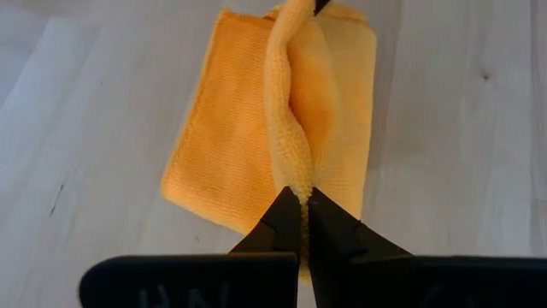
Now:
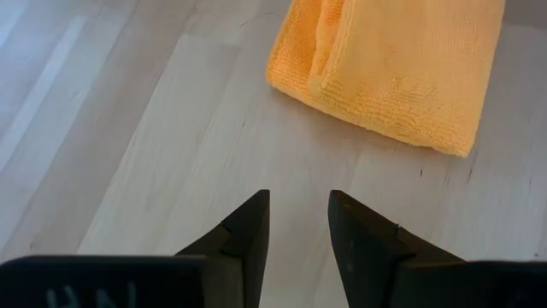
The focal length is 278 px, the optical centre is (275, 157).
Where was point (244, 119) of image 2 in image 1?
[101, 80]
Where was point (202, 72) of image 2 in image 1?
[70, 46]
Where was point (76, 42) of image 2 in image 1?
out of view
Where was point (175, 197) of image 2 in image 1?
[41, 144]
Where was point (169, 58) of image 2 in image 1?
[41, 37]
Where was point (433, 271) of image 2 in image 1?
on the gripper
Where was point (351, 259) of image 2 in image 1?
on the gripper
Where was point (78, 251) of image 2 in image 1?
out of view
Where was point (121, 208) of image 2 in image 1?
out of view
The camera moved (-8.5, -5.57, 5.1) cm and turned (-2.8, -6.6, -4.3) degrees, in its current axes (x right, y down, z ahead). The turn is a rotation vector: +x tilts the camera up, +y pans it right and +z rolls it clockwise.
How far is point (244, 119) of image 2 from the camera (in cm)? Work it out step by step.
Match in image 1: (101, 80)
Lens distortion: small
With the camera's turn undone = (101, 80) rotated by (2.8, 6.6, 4.3) degrees = (147, 59)
Parallax in x = 147 − 244 = -97 px
Pixels from centre = 147 − 275 = -128 px
Depth = (focal length × move right − pixels from centre × move ahead) / parallax = (278 × (-8.5) − (-128) × 5.1) / (-97) = (-2363 − (-652.8)) / (-97) = -1710.2 / (-97) = 17.6 cm
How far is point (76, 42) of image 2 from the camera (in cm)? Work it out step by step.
Match in image 1: out of view, so can't triangulate
Depth by eye ≈ 20.7 cm
